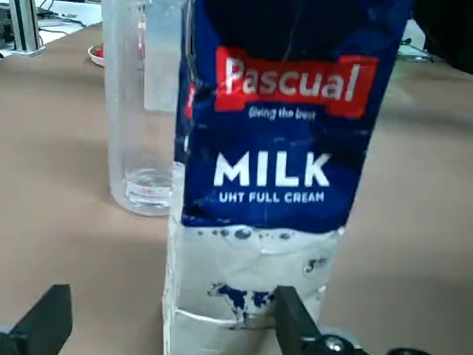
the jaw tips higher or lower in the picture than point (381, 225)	lower
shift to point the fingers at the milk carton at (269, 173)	1.4 inches right; 2.2 inches up
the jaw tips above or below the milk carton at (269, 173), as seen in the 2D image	below
